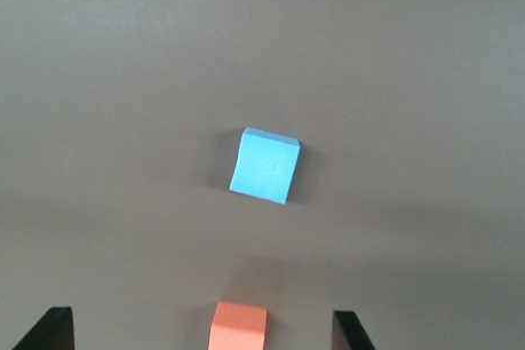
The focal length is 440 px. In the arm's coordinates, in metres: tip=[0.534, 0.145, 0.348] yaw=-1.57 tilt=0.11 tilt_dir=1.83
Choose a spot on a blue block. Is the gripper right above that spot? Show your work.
Blue block: pixel (268, 154)
Going straight down, the gripper lands at: (253, 176)
Offset right in the picture: about 0.015 m
Offset up in the picture: about 0.023 m
Picture right, in the arm's axes = (cos(yaw), sin(yaw)) = (cos(-1.57), sin(-1.57)) = (0.001, -1.000)
Picture up, in the arm's axes = (-sin(yaw), cos(yaw)) = (1.000, 0.001)
Move = offset right * picture right + offset up * picture up = 0.015 * (0.001, -1.000) + 0.023 * (1.000, 0.001) = (0.023, -0.015) m
Target = tip + move = (0.534, 0.145) + (0.023, -0.015) = (0.557, 0.130) m
Distance to move = sqrt(0.023^2 + (-0.015)^2) = 0.027 m
Lined up (within 0.02 m)? 0.027 >= 0.02, so no
